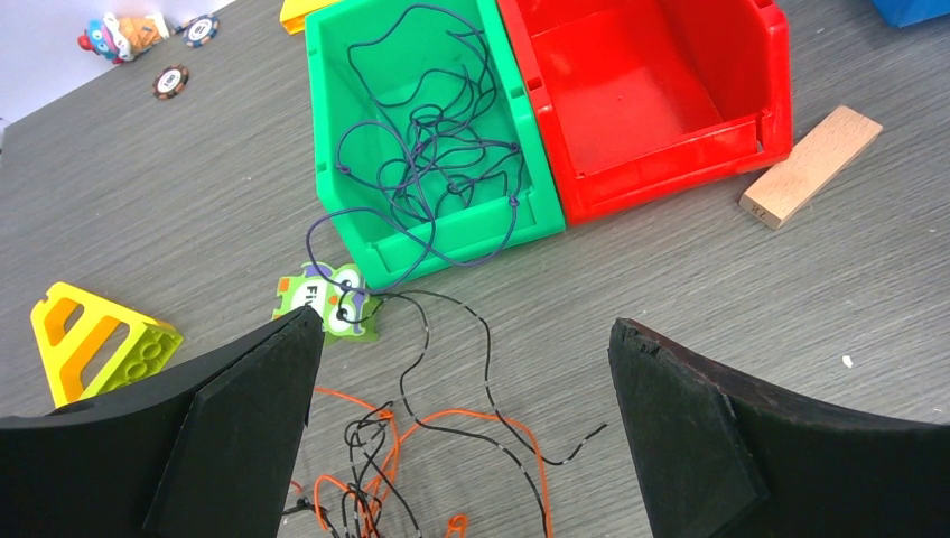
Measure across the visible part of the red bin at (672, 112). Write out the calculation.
Physical span ≈ 12.0 cm
Edges: (535, 113), (788, 35)
Apparent span = √((788 - 535)² + (113 - 35)²) = 265 px
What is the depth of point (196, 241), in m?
0.38
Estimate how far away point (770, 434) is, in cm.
7.0
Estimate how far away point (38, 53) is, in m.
0.49
